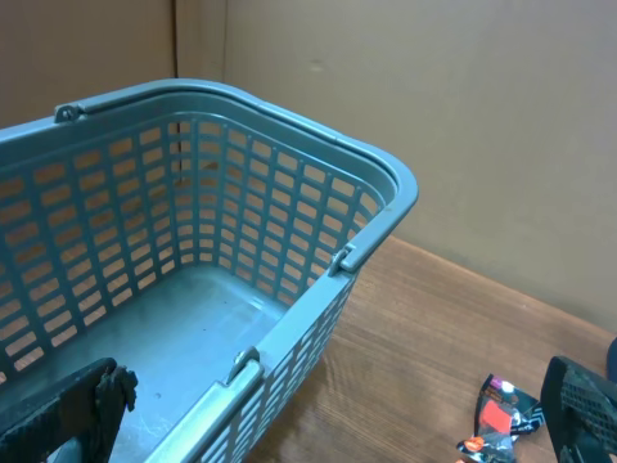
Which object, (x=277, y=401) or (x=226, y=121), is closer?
(x=277, y=401)

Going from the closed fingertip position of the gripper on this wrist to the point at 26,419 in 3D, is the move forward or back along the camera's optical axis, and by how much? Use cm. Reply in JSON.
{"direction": "back", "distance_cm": 2.6}

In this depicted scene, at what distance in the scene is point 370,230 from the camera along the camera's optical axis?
0.29m

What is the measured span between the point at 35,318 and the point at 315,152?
324 millimetres

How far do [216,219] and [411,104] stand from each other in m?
0.35

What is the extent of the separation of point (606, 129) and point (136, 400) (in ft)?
2.17

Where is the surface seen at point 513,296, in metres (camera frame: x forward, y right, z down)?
(0.686, 0.349, 0.110)

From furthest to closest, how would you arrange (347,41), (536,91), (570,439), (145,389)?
(347,41) > (536,91) > (145,389) > (570,439)

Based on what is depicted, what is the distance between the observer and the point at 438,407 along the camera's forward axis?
0.51 metres

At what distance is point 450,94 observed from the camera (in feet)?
2.00

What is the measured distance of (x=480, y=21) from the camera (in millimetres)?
544

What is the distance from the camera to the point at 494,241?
2.276ft

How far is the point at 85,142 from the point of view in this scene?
1.306 feet

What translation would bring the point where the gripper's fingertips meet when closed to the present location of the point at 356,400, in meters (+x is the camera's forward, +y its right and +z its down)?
(0.405, 0.054, 0.170)

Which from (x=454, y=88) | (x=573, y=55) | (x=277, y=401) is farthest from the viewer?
(x=454, y=88)

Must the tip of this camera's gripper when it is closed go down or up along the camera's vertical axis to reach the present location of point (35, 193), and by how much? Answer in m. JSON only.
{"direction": "up", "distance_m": 0.067}

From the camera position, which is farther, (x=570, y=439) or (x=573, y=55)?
(x=573, y=55)

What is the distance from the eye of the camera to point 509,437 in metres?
0.46

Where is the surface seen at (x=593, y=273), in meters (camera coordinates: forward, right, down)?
(0.636, 0.457, 0.067)

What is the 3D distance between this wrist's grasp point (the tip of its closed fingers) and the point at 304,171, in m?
0.37

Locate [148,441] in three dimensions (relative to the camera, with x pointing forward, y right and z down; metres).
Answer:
(0.406, -0.153, 0.201)

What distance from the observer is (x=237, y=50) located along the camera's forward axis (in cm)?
75.9

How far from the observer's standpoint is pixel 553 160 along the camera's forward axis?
0.58 m

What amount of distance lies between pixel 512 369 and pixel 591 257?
0.752 ft

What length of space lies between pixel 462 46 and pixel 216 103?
13.86 inches

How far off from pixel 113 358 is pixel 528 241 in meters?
0.62

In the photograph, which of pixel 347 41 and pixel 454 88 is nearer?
pixel 454 88
